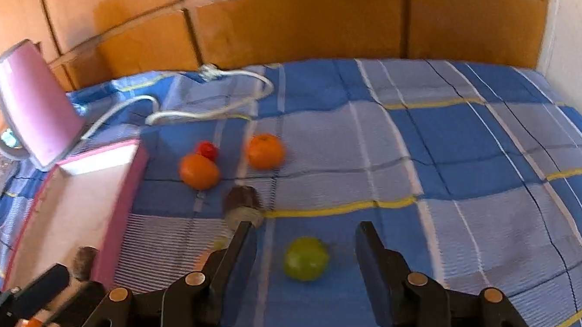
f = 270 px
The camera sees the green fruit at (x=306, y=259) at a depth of 0.167 meters.
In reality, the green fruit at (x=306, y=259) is 0.031 meters wide.
